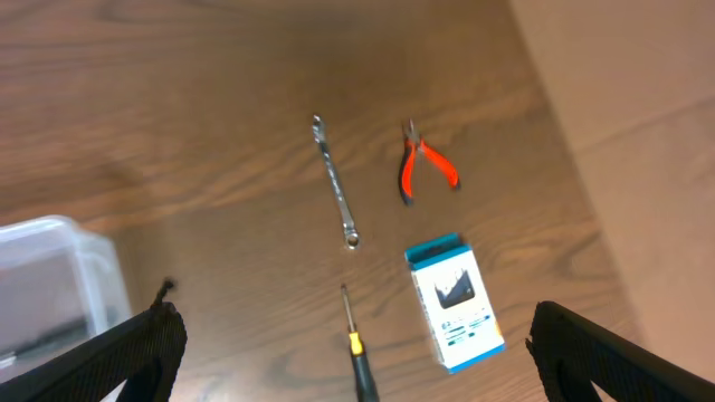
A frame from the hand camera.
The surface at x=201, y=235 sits 40 centimeters from the camera.
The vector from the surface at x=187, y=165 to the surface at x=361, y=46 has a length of 27 centimeters.
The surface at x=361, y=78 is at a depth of 48 centimeters.
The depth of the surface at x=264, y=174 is 43 centimeters.
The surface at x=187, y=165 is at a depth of 41 centimeters.
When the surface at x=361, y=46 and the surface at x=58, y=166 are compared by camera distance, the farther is the surface at x=361, y=46.
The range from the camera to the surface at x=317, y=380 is 40 centimeters.
